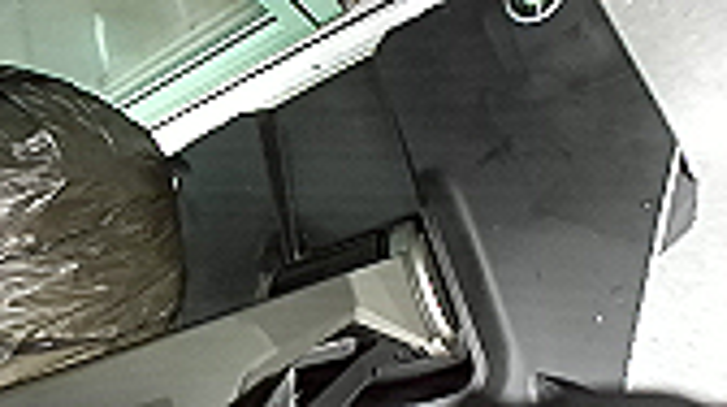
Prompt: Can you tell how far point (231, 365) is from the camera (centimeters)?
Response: Estimated at 17.4 centimeters.

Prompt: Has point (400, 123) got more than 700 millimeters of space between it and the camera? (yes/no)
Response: no

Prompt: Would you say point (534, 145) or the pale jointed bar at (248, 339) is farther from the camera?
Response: The farther one is point (534, 145).

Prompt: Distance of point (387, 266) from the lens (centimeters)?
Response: Point (387, 266) sits about 32.4 centimeters away.

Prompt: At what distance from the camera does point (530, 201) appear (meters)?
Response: Close to 0.388 meters.

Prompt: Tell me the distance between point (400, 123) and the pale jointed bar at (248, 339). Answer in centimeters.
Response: 32.2 centimeters

